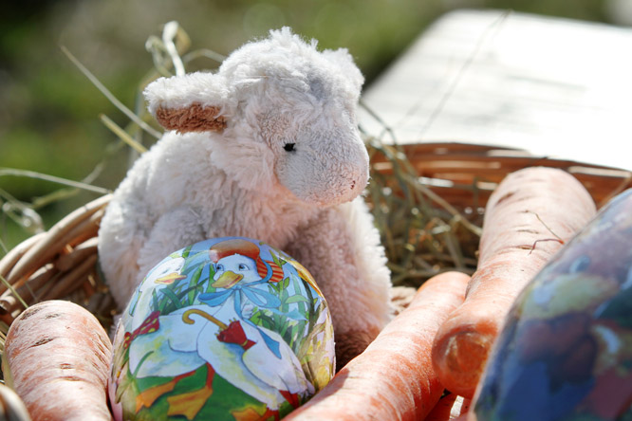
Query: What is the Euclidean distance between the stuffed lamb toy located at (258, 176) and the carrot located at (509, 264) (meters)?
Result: 0.125 m
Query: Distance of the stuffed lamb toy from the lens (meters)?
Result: 0.484 m
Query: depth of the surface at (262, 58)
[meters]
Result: 0.480 m
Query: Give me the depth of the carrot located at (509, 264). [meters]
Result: 0.507 m
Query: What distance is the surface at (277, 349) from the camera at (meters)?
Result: 0.434 m
